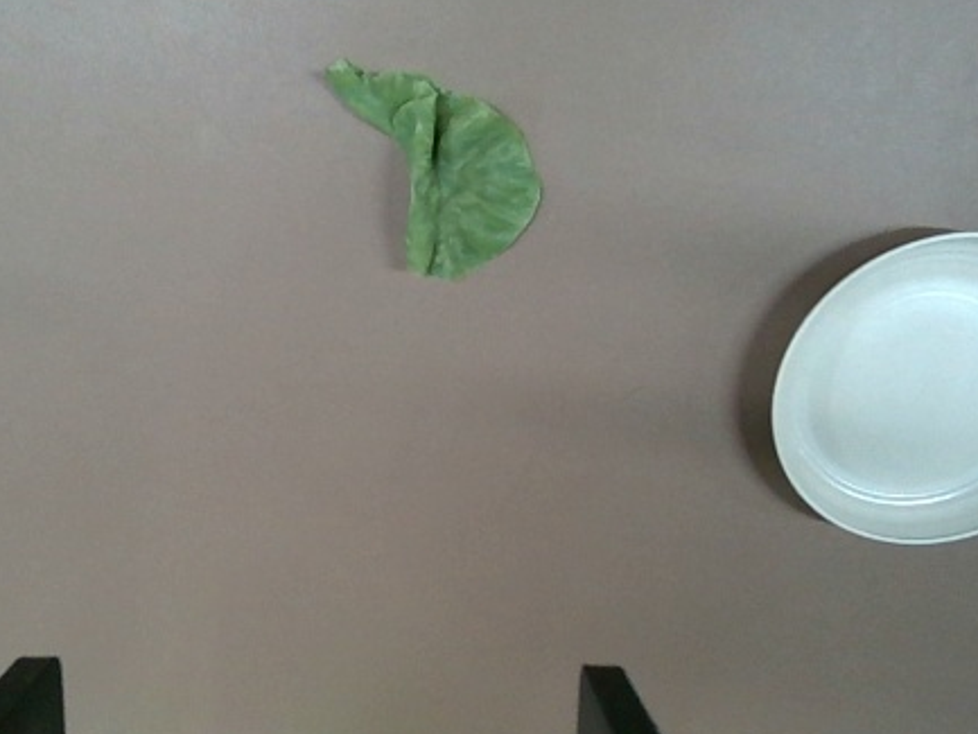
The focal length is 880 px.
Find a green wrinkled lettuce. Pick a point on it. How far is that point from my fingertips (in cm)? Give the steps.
Where the fingertips would meet: pixel (322, 708), depth ≈ 16.4 cm
Green wrinkled lettuce: pixel (473, 175), depth ≈ 51.7 cm
Forward = object depth − fingertip depth = 51.7 − 16.4 = 35.3 cm
Right of the fingertips ≈ 6.7 cm
Down from the fingertips ≈ -18.2 cm
Distance = √(forward² + right² + down²) = √(35.3² + 6.7² + (-18.2)²) = 40.3 cm
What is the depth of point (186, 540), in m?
0.621
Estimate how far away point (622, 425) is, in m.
0.570
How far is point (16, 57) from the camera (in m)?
0.525
